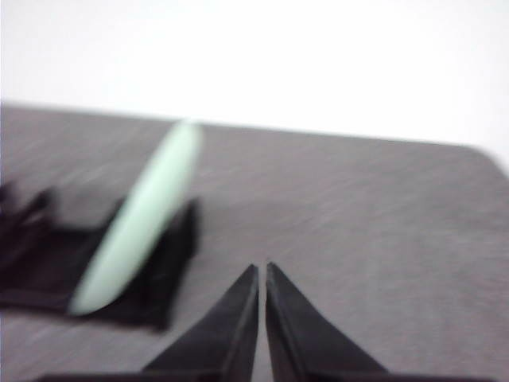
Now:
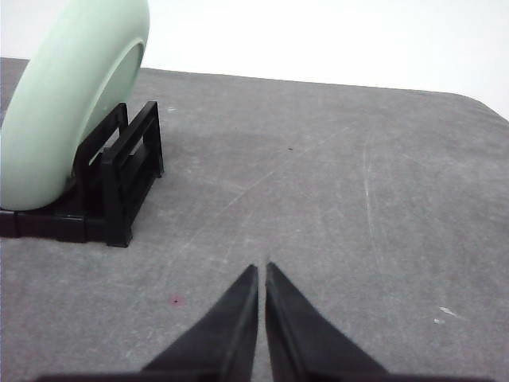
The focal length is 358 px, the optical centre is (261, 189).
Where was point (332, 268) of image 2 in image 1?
hidden
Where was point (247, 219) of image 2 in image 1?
hidden
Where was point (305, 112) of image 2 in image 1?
[323, 174]
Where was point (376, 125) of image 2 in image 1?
[388, 190]
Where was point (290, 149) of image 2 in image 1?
[308, 220]
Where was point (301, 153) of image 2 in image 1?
[316, 225]
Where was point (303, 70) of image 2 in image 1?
[325, 125]
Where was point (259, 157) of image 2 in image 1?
[280, 229]
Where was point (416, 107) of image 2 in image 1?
[429, 166]
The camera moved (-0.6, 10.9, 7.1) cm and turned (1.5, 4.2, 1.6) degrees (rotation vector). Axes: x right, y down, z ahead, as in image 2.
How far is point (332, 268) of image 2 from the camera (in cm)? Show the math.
In image 1: hidden, so can't triangulate
Depth: about 28.6 cm
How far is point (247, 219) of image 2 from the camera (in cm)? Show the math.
In image 1: hidden, so can't triangulate
Depth: about 33.0 cm
